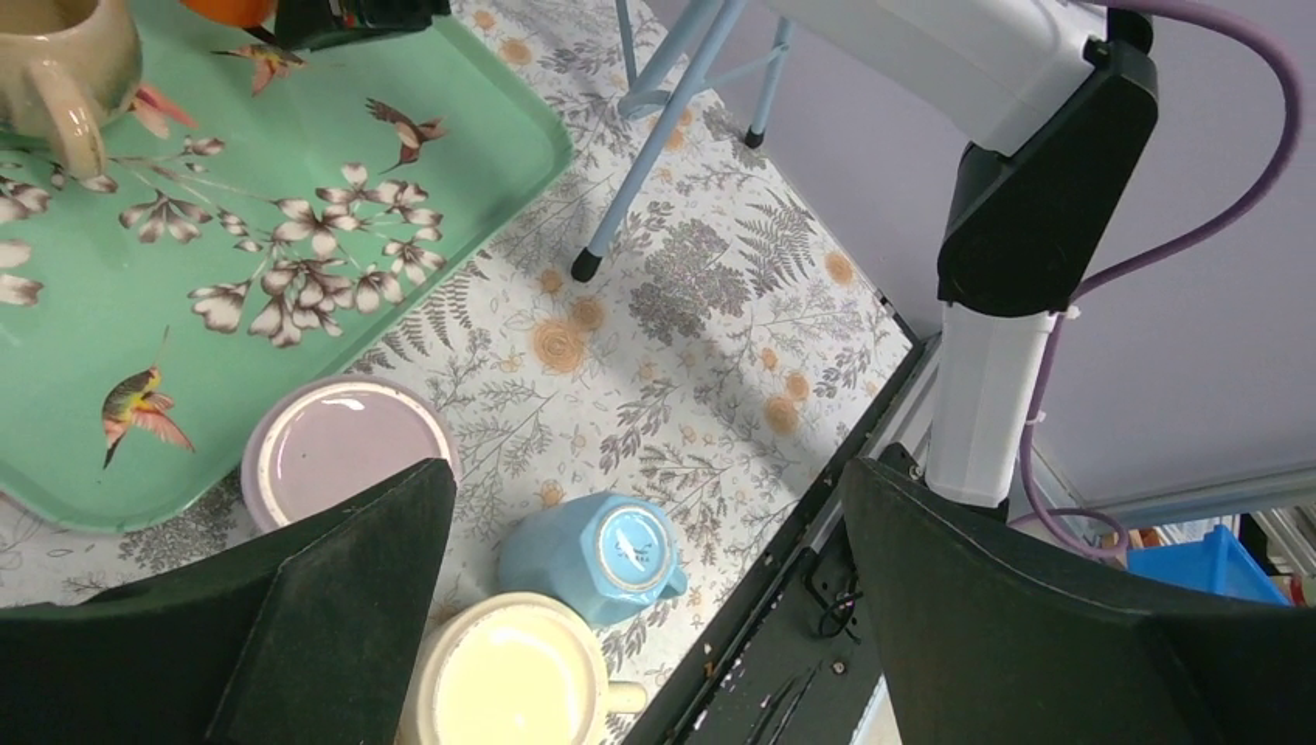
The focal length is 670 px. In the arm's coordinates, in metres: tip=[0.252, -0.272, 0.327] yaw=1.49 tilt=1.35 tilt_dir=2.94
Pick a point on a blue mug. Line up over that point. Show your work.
Blue mug: at (592, 554)
Going straight down, the gripper lands at: (389, 608)
Gap right in the picture ~ 0.081 m
Gap up in the picture ~ 0.023 m
Picture right, in the arm's axes = (cos(yaw), sin(yaw)) = (cos(1.49), sin(1.49)) = (0.081, 0.997)
Picture up, in the arm's axes = (-sin(yaw), cos(yaw)) = (-0.997, 0.081)
Move = gap right * picture right + gap up * picture up = 0.081 * (0.081, 0.997) + 0.023 * (-0.997, 0.081) = (-0.016, 0.083) m
Goal = tip + move = (0.252, -0.272) + (-0.016, 0.083) = (0.236, -0.189) m
Length of the move = sqrt((-0.016)**2 + 0.083**2) = 0.085 m
Lined up before the move (within 0.02 m)? 0.085 >= 0.02, so no
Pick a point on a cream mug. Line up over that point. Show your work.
Cream mug: at (70, 45)
Going straight down, the gripper lands at: (389, 608)
Gap right in the picture ~ -0.213 m
Gap up in the picture ~ 0.246 m
Picture right, in the arm's axes = (cos(yaw), sin(yaw)) = (cos(1.49), sin(1.49)) = (0.081, 0.997)
Picture up, in the arm's axes = (-sin(yaw), cos(yaw)) = (-0.997, 0.081)
Move = gap right * picture right + gap up * picture up = -0.213 * (0.081, 0.997) + 0.246 * (-0.997, 0.081) = (-0.263, -0.192) m
Goal = tip + move = (0.252, -0.272) + (-0.263, -0.192) = (-0.011, -0.464) m
Length of the move = sqrt((-0.263)**2 + (-0.192)**2) = 0.326 m
Lined up before the move (within 0.02 m)? 0.326 >= 0.02, so no
